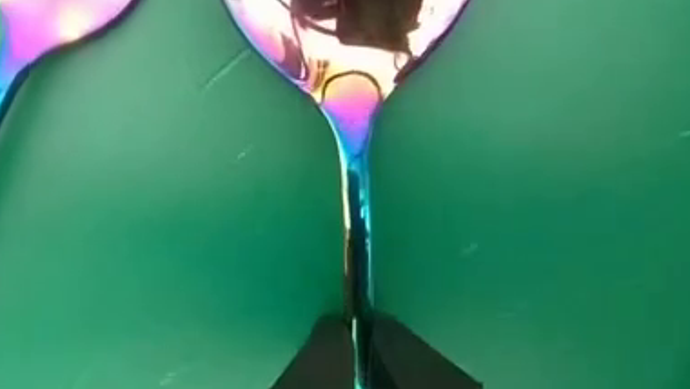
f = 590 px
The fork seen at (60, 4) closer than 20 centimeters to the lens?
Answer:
Yes
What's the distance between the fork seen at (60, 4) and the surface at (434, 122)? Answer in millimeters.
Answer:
69 millimeters
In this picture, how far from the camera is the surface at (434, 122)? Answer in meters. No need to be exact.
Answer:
0.11 meters
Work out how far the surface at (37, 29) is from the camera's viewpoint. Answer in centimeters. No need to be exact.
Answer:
10 centimeters
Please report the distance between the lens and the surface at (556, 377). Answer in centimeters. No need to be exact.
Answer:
12 centimeters
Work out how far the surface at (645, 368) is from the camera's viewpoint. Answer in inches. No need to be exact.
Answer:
5 inches
